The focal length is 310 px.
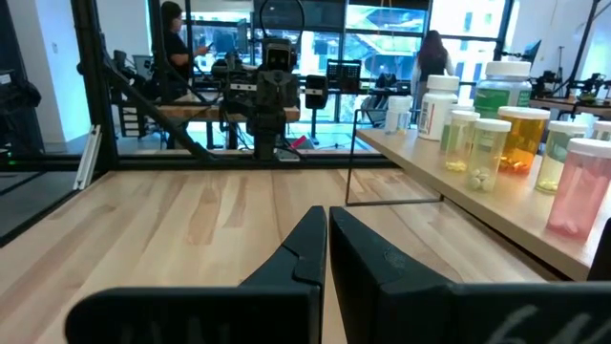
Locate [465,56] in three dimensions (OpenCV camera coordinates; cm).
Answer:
(241.4, -167.3, 457.5)

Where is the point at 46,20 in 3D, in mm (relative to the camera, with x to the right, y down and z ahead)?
(-2682, -1541, 3173)

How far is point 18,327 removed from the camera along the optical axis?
0.28m

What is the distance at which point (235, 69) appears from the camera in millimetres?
560

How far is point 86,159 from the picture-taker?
2.063 feet

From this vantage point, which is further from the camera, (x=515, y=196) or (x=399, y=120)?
(x=399, y=120)

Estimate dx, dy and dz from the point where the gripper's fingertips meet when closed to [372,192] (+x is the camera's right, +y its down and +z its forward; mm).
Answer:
(132, 30, 529)

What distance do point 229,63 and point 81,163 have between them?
36.8 cm

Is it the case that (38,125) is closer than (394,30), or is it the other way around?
(38,125)

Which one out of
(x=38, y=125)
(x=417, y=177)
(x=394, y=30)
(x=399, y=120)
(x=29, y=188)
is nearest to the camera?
(x=417, y=177)

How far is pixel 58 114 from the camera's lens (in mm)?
3342

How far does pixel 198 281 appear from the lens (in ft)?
1.17

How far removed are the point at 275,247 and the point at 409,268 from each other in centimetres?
37.9

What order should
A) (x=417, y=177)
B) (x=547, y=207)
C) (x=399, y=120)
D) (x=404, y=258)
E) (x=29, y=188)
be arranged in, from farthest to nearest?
(x=29, y=188) → (x=399, y=120) → (x=417, y=177) → (x=547, y=207) → (x=404, y=258)

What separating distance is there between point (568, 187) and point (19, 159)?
942mm

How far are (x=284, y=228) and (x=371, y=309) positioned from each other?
419 mm

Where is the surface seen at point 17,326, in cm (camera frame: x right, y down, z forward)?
(-26.5, 14.6, 28.3)

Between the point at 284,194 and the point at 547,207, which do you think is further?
the point at 284,194

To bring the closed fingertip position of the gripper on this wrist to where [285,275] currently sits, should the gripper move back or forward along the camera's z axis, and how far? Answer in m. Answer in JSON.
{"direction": "back", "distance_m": 0.048}

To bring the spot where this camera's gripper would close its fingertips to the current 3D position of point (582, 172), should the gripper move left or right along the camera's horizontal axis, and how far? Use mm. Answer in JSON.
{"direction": "right", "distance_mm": 164}

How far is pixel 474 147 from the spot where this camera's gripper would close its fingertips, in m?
0.23

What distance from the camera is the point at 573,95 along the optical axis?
3170 millimetres

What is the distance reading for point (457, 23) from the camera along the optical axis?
4463 mm

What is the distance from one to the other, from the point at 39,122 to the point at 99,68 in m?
3.70

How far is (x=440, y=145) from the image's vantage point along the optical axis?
16.84 inches

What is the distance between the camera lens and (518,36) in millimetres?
4186

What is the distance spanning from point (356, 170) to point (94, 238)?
1.824 feet
